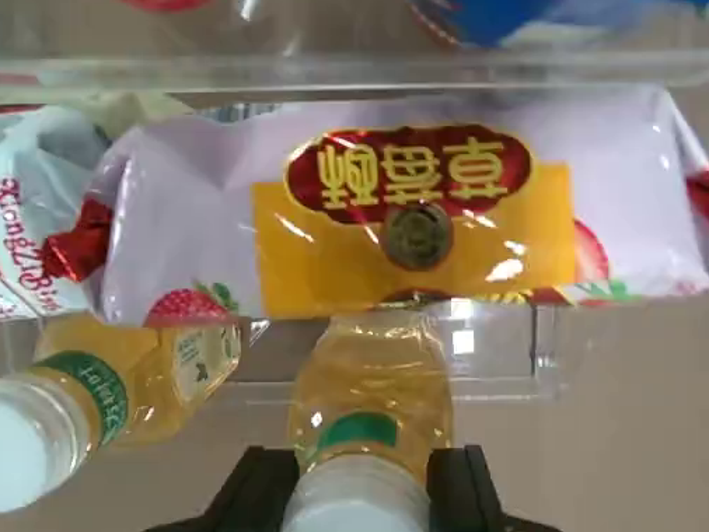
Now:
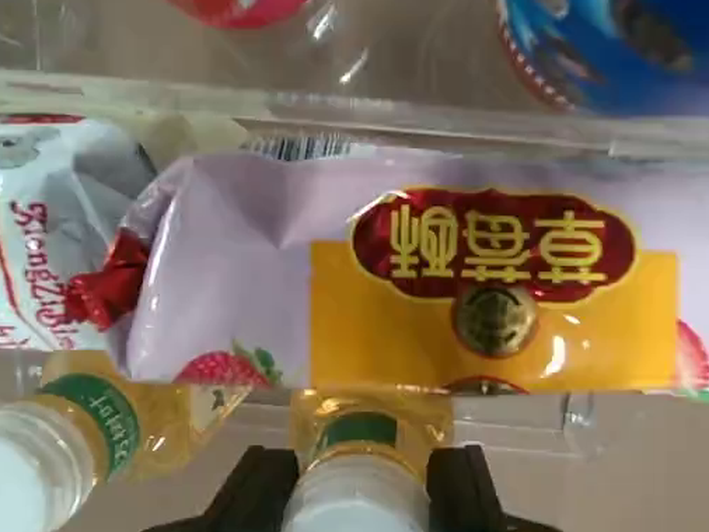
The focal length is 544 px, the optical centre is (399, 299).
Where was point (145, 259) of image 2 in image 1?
[109, 219]
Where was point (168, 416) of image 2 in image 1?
[153, 384]
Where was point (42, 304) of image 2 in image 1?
[23, 269]
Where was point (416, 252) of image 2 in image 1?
[344, 186]
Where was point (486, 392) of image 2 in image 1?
[419, 302]
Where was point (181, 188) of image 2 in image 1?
[134, 151]
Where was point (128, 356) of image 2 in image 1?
[102, 304]
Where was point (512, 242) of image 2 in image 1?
[425, 168]
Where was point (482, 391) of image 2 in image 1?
[415, 300]
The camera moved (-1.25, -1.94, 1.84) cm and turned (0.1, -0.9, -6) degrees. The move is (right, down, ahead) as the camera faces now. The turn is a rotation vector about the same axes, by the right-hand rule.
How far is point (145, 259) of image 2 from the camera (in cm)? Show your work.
Same point in image 1: (109, 219)
Lens distortion: small
Without the rotation = (109, 219) rotated by (-0.1, 0.9, 6) degrees = (130, 191)
Parallax in y = 191 - 259 = -68 px
Pixels from centre = 191 - 299 = -108 px
Depth = (focal length · move down - pixels from centre · move ahead) / parallax = (544 · (-1.94) - (-108) · 1.84) / (-68) = (-1055.36 - (-198.72)) / (-68) = -856.64 / (-68) = 12.6 cm
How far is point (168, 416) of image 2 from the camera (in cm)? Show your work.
Same point in image 1: (153, 384)
Lens distortion: small
Without the rotation = (153, 384) rotated by (-0.1, 0.9, 6) degrees = (156, 359)
Parallax in y = 359 - 416 = -57 px
Pixels from centre = 359 - 299 = 60 px
Depth = (focal length · move down - pixels from centre · move ahead) / parallax = (544 · (-1.94) - 60 · 1.84) / (-57) = (-1055.36 - 110.4) / (-57) = -1165.76 / (-57) = 20.5 cm
